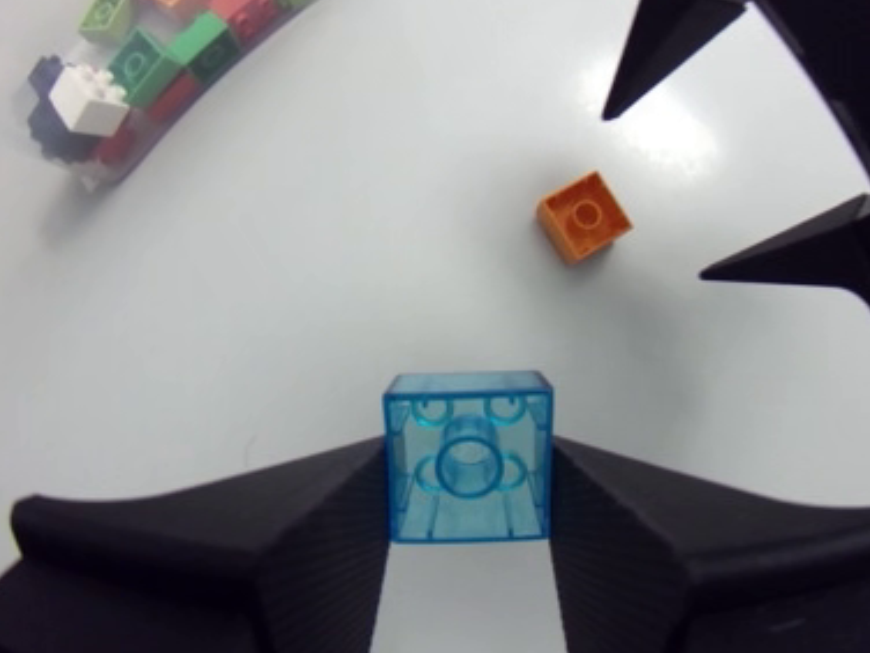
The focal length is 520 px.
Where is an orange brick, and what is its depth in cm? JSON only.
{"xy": [579, 216], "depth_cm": 24.0}
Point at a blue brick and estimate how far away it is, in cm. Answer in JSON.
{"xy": [468, 420], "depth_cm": 9.8}
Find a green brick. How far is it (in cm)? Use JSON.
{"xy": [144, 68], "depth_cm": 20.2}
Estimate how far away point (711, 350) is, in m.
0.245
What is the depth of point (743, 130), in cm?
25.9
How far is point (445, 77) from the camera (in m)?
0.258
